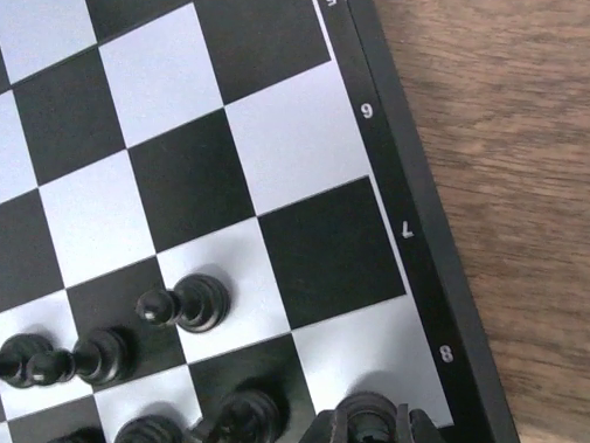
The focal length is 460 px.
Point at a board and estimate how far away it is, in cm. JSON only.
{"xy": [223, 135], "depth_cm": 12.3}
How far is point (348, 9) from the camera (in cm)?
11.7
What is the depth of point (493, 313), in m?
0.124
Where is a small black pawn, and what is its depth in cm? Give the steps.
Pixel: (198, 302)
Endpoints: (176, 285), (194, 332)
Apparent size = sqrt((194 - 176)^2 + (332 - 285)^2) = 50 px
Real size ≈ 1.3 cm
Depth = focal length * real size / apparent size = 460 * 1.3 / 50 = 12.0 cm
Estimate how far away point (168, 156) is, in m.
0.126
